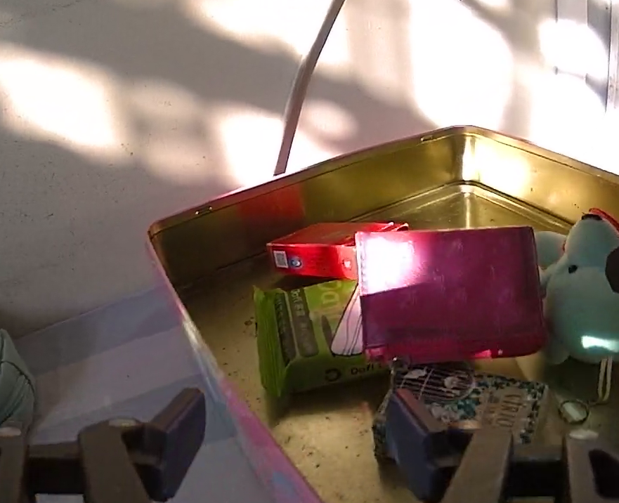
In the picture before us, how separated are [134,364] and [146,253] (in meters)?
0.109

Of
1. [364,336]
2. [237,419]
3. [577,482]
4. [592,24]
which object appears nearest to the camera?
[577,482]

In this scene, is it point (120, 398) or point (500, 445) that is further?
point (120, 398)

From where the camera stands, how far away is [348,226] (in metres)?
0.393

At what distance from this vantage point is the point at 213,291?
38.7 centimetres

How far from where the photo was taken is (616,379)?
25.5 centimetres

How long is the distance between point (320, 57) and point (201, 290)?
21.1 centimetres

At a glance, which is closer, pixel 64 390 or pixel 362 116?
pixel 64 390

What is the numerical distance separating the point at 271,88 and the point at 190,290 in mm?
170

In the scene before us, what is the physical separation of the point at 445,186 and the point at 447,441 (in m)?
0.400

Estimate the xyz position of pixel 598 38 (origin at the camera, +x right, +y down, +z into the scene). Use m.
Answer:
(0.331, -0.247, 0.499)

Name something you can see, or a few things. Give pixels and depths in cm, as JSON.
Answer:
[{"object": "gold-lined tin", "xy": [454, 164], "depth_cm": 47.1}, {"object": "patterned pouch", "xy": [488, 405], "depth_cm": 22.5}, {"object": "magenta wallet", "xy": [454, 293], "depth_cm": 26.2}, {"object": "mint plush toy", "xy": [597, 297], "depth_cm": 24.7}, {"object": "red carton", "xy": [310, 255], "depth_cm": 35.0}, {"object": "green packet", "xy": [298, 338], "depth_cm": 28.8}]

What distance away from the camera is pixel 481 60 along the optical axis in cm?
49.0

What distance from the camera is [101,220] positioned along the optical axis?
0.380 metres

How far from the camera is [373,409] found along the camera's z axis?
268 mm

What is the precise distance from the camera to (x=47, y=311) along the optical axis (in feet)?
1.260

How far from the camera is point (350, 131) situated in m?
0.454

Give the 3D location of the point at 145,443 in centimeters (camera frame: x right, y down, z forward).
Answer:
(-3.3, 3.9, 9.7)
